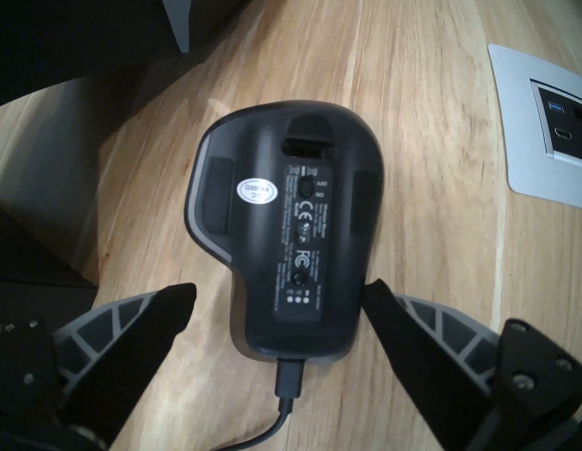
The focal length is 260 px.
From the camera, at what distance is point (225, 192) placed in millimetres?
101

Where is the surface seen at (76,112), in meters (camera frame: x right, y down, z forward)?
(-0.201, -0.106, 0.204)

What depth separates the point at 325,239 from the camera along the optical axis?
0.338 feet

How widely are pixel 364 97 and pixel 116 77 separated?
220 mm

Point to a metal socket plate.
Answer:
(561,133)

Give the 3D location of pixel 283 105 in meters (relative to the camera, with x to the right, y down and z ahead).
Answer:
(-0.003, -0.050, 0.105)

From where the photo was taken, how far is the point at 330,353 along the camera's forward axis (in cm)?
10.5

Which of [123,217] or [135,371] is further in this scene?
[123,217]

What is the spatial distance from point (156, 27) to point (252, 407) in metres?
0.22

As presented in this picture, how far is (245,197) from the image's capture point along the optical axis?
10.1cm

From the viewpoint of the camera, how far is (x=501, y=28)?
0.528 ft

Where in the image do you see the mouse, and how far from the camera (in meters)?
(284, 229), 0.102 meters

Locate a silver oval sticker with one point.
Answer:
(256, 191)

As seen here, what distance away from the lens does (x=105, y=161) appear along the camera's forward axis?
181 mm

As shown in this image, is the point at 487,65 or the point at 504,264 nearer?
the point at 504,264

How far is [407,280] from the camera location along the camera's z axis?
0.431 ft

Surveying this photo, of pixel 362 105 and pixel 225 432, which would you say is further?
pixel 362 105

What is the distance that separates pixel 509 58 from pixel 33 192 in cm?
40.7

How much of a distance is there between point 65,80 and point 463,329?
0.19 metres

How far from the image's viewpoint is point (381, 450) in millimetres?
113
